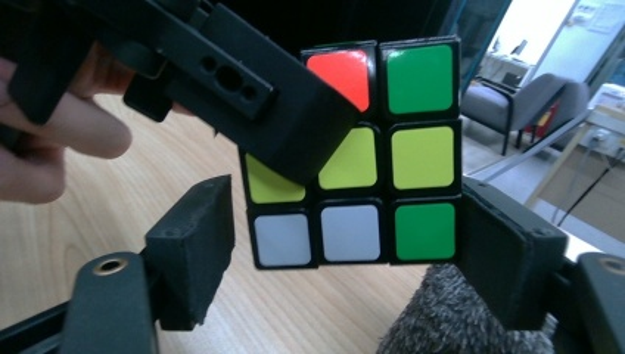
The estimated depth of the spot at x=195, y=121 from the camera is 0.39 metres.
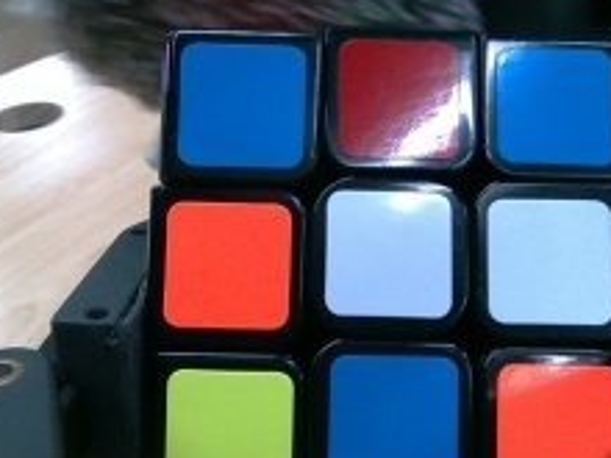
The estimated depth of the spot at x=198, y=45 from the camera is 0.08 metres.
